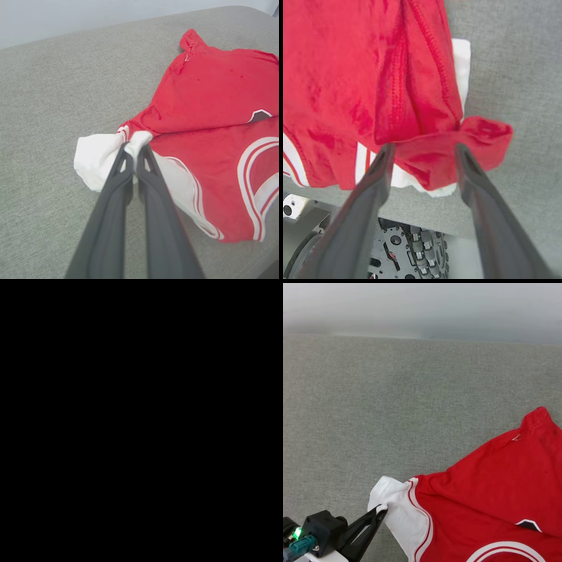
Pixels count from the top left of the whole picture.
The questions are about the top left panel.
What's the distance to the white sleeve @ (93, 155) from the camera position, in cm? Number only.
14.8
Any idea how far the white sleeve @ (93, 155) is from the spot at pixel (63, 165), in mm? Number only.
88
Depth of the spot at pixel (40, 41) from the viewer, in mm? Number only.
382
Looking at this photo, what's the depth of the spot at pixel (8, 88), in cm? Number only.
28.2
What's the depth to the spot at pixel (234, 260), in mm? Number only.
189
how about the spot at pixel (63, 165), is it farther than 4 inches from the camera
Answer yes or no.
yes
